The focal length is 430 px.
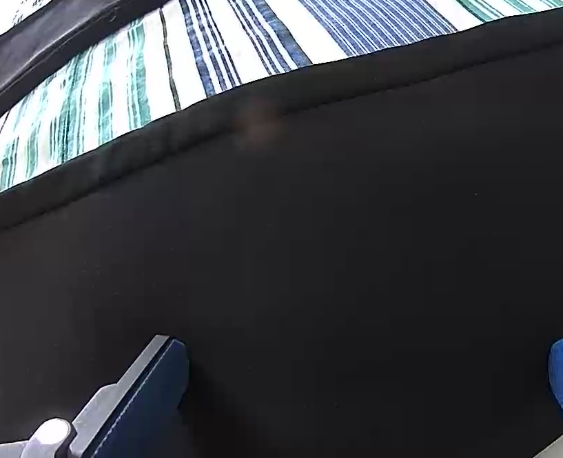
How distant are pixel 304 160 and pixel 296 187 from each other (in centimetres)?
1.0

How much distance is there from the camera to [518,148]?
116mm

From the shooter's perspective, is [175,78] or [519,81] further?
[175,78]

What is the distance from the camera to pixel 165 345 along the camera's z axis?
0.106 m

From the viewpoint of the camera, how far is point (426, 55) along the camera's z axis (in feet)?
0.473

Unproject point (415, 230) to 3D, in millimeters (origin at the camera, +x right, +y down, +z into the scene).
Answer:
(37, 1, 113)

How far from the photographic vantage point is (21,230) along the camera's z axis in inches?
6.03

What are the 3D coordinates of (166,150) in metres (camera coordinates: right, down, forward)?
(-0.043, -0.028, 0.151)

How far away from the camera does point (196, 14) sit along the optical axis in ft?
0.757

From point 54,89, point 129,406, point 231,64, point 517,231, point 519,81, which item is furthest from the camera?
point 54,89

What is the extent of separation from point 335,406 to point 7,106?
28.1cm

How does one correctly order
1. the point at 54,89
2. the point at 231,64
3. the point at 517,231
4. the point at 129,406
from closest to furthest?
the point at 129,406 < the point at 517,231 < the point at 231,64 < the point at 54,89

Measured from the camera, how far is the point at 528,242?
0.103 metres

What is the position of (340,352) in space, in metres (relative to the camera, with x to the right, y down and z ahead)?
(0.014, 0.031, 0.104)

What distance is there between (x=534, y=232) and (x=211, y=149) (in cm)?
10.8

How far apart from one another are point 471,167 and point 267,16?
0.469ft

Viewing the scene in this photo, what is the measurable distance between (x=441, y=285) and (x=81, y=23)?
29.8 cm

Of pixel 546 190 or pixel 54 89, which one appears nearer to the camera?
pixel 546 190

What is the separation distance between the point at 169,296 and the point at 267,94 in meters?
0.080

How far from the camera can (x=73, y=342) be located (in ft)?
0.405

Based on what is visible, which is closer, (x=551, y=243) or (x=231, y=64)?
(x=551, y=243)

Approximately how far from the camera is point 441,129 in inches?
4.98

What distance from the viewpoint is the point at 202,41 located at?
0.675ft
